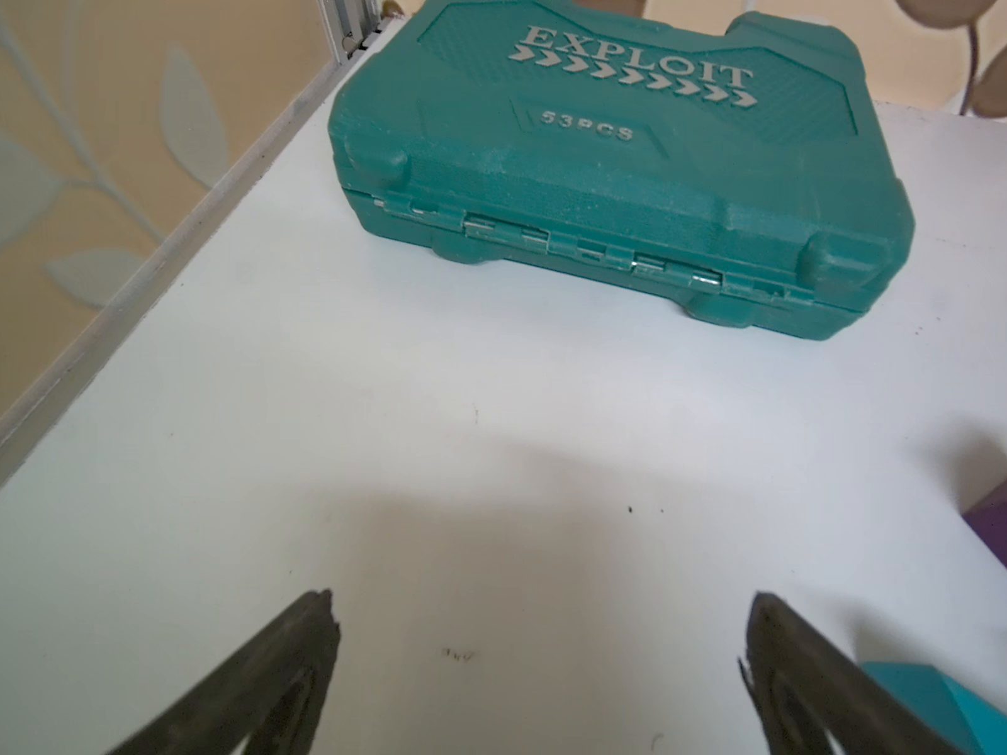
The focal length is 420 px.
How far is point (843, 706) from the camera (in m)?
0.065
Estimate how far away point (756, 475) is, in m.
0.163
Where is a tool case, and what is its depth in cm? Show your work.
Position in the image: (644, 155)
Endpoints: (341, 89), (908, 202)
Apparent size = √((908 − 341)² + (202 − 89)²) = 578 px
Real size ≈ 23.3 cm
Distance = focal length × real size / apparent size = 420 × 23.3 / 578 = 16.9 cm
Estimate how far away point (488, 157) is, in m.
0.166
